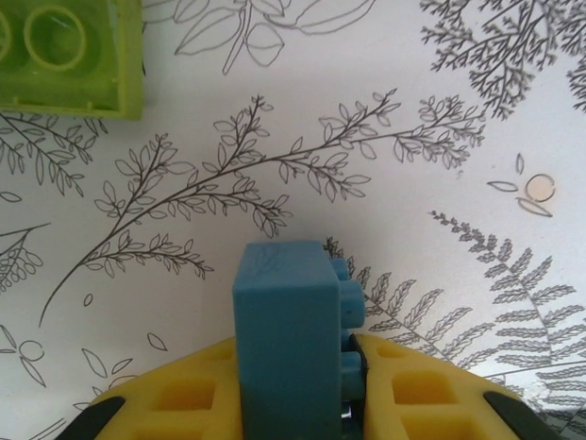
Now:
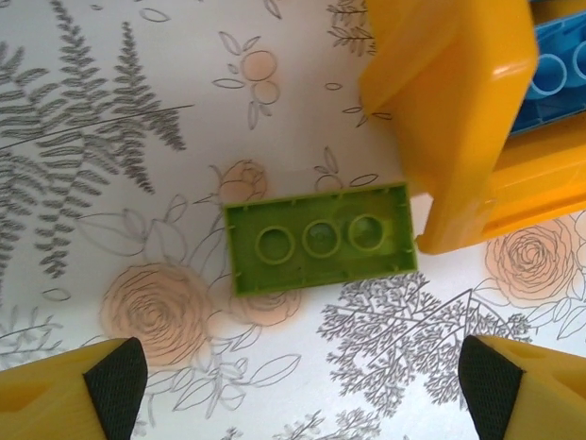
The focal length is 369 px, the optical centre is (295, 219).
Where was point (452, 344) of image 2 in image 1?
out of view
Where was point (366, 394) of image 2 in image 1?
[472, 74]
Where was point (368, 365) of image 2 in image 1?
[484, 26]
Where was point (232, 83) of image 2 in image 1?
out of view
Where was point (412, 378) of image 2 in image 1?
[551, 59]
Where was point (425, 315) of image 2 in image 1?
out of view
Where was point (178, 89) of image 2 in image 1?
out of view
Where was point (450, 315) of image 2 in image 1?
out of view
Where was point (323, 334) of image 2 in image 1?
out of view
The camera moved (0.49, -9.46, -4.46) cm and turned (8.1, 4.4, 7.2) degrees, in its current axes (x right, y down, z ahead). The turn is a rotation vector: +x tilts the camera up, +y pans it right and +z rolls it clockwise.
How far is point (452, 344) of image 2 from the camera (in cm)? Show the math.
Same point in image 1: out of view, so can't triangulate
Depth by eye ≈ 14.3 cm
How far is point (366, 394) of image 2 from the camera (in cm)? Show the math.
Same point in image 1: (472, 74)
Lens distortion: small
Without the rotation = (472, 74) rotated by (-8.1, -4.4, -7.2) degrees = (416, 117)
Parallax in y = 117 - 394 = -277 px
Pixels from centre = 117 - 219 = -102 px
Depth = (focal length × move down - pixels from centre × move ahead) / parallax = (369 × (-9.46) - (-102) × (-4.46)) / (-277) = (-3490.74 - 454.92) / (-277) = -3945.66 / (-277) = 14.2 cm
